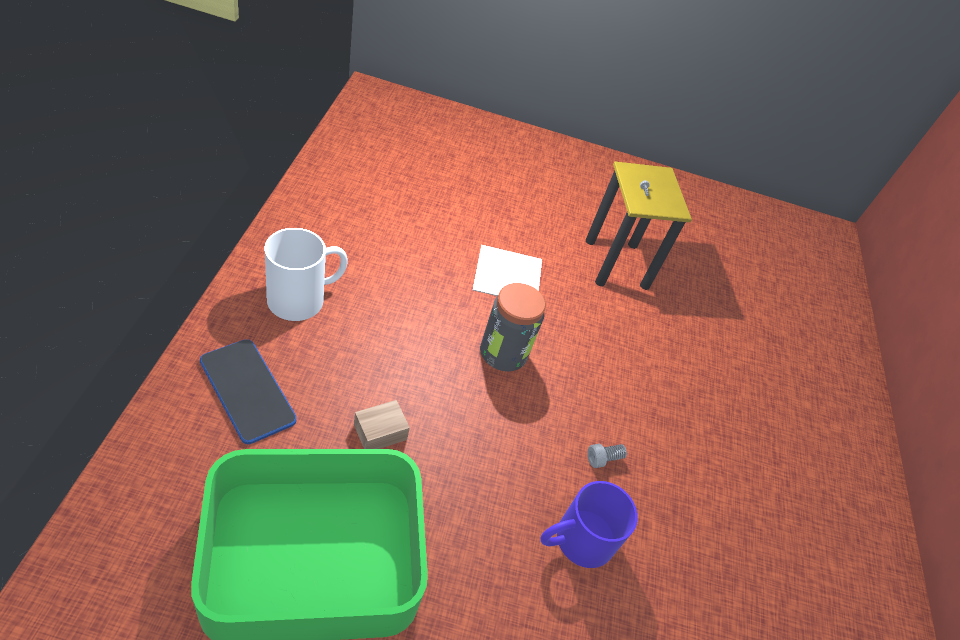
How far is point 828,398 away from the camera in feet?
3.774

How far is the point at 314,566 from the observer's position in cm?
82.7

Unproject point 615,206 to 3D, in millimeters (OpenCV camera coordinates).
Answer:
(253, -212, 1358)

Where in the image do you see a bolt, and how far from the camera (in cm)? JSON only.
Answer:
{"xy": [605, 454], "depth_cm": 96.7}

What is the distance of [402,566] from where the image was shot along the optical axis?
84.6 cm

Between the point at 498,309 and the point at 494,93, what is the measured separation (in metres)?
0.631

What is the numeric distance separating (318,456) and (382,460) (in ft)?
0.247

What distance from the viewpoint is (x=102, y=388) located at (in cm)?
191.1

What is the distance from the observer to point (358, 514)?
2.874 feet

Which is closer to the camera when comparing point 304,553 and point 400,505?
point 304,553

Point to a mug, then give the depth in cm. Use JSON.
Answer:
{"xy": [298, 284], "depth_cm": 98.9}

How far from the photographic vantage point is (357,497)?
0.890 m

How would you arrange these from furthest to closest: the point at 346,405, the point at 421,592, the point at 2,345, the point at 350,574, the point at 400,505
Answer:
the point at 2,345 > the point at 346,405 > the point at 400,505 > the point at 350,574 > the point at 421,592

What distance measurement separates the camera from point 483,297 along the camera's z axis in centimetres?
114.6

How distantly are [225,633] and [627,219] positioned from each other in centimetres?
76.6

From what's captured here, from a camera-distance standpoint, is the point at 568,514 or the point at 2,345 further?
the point at 2,345

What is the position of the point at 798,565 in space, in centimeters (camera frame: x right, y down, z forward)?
(41.5, 32.0, 95.0)

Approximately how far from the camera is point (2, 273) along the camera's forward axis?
2.081m

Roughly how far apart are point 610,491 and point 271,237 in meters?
0.559
